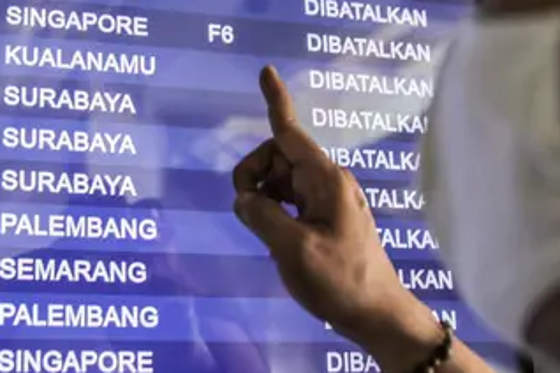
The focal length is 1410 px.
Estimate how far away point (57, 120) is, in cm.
76.5
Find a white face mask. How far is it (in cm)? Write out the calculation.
Location: (527, 160)
Edge pixels: (502, 336), (555, 9)
Size in the image = sqrt((555 - 502)^2 + (336 - 9)^2) = 331 px
Real size ≈ 13.0 cm
Distance = focal length * real size / size in the image = 1410 * 13.0 / 331 = 55.4 cm
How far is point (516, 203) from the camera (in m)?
0.555
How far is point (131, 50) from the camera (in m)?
0.789
